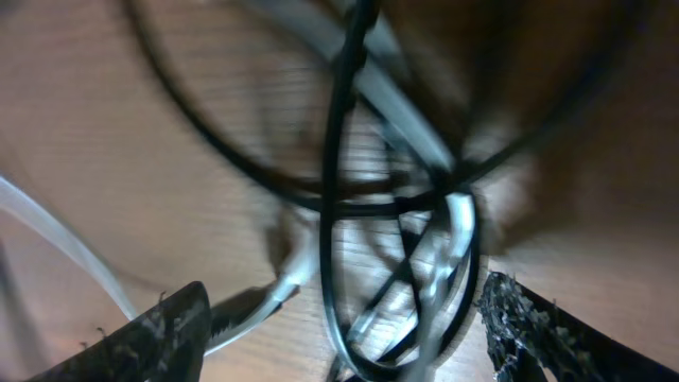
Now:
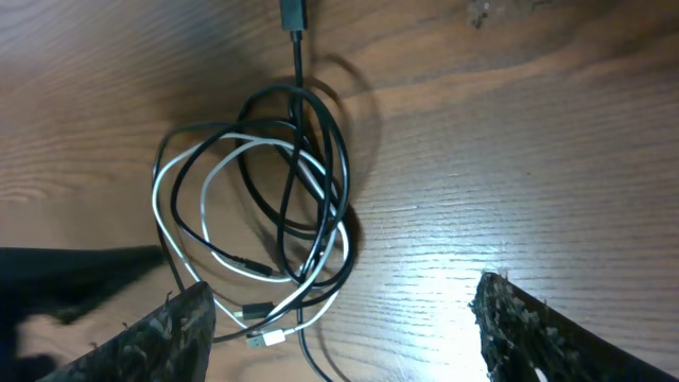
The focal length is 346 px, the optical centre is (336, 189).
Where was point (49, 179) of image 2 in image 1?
out of view
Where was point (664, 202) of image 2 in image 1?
out of view
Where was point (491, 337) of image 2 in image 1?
on the gripper
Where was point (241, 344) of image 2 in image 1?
hidden
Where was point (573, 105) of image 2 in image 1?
out of view
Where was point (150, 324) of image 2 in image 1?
on the gripper
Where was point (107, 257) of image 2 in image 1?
moved
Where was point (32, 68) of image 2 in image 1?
out of view
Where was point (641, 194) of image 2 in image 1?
out of view
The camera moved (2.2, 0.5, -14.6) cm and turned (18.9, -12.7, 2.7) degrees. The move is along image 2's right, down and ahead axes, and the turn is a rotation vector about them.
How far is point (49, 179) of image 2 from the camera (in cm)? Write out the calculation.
Same point in image 1: out of view, so can't triangulate
Depth ≈ 44.5 cm
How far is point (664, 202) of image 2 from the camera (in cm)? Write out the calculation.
Same point in image 1: out of view, so can't triangulate
Depth ≈ 15.6 cm
